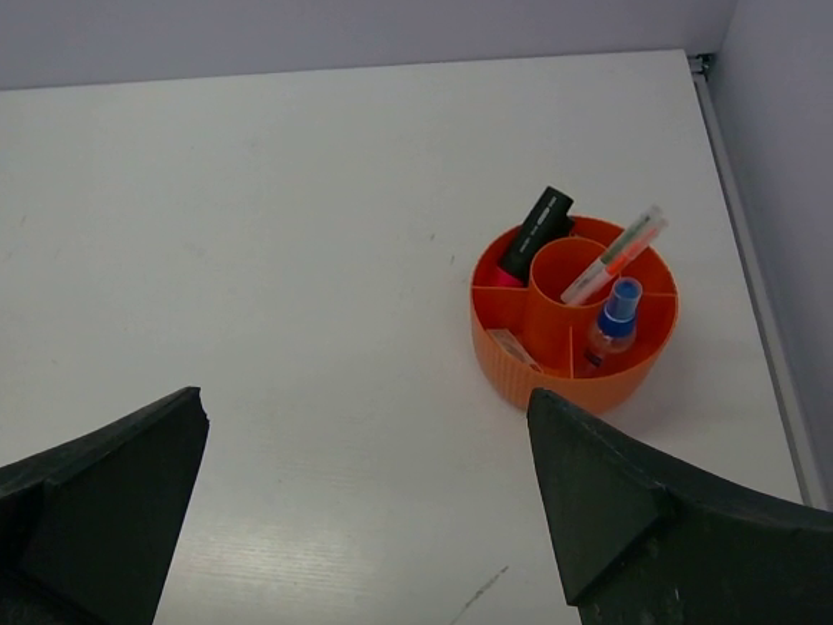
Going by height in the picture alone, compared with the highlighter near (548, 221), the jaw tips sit lower.
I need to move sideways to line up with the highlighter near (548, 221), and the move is 5.0 inches right.
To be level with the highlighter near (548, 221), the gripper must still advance 10.1 inches.
